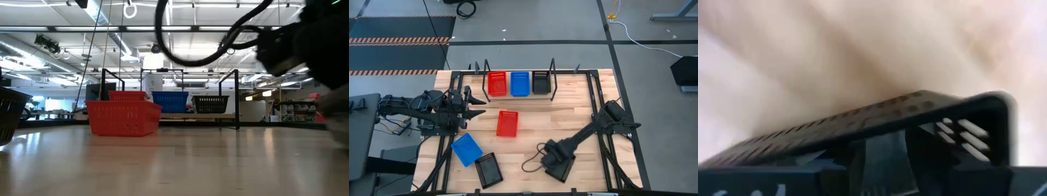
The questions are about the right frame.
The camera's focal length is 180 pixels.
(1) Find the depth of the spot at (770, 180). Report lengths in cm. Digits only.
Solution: 3.5
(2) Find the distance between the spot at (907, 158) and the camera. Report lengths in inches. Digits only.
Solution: 4.7
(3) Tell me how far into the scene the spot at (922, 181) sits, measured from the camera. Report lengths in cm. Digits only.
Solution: 8.2
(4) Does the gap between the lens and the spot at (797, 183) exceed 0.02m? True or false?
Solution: true
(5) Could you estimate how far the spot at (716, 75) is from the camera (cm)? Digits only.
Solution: 10.1
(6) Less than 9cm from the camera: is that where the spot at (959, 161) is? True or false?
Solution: true
